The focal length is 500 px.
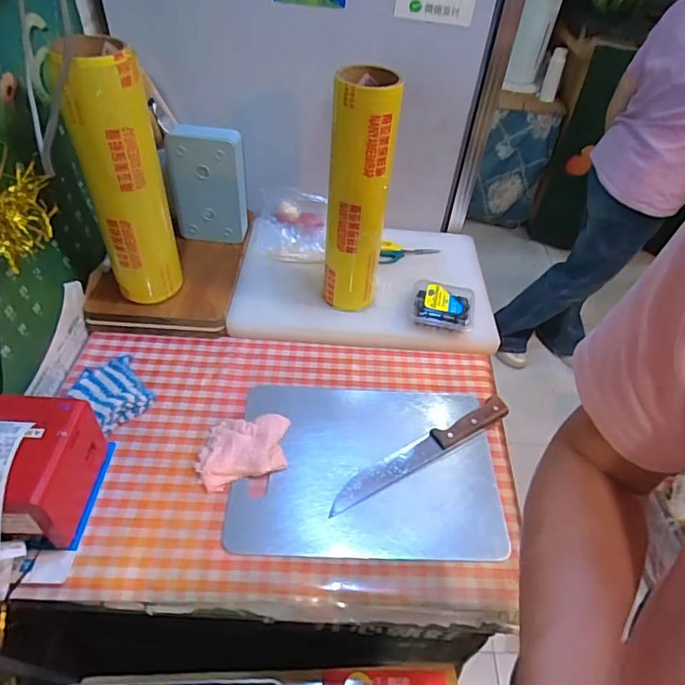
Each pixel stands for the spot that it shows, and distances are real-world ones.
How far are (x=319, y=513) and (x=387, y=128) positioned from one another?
49.7 centimetres

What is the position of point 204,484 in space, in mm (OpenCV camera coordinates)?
(-171, 176, 646)

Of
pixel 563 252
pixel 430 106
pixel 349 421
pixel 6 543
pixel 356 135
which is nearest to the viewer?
pixel 6 543

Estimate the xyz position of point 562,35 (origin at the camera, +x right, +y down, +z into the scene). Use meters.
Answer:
(1.039, -1.450, 2.239)

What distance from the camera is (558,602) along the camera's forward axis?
1.128 ft

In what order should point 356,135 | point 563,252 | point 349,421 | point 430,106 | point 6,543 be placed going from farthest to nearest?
point 563,252, point 430,106, point 349,421, point 356,135, point 6,543

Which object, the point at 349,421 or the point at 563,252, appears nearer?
the point at 349,421

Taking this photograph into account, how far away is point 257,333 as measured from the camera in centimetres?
82.1

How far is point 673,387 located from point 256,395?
1.847 feet

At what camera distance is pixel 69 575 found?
0.572 metres

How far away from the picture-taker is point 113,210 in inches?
27.17

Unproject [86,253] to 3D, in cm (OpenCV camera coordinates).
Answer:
(-41.0, -14.5, 80.6)

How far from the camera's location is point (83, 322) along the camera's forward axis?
79.7 cm

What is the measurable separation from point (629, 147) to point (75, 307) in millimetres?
1415

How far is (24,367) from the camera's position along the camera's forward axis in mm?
669

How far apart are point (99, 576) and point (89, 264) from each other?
47.4 centimetres

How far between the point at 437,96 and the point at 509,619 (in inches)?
33.75

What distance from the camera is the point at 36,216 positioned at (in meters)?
0.576

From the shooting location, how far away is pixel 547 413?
1.777m

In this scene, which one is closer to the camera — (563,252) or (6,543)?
(6,543)

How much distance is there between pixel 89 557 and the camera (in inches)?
23.03

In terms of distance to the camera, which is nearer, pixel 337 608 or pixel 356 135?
pixel 337 608

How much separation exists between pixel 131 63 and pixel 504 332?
1587 mm
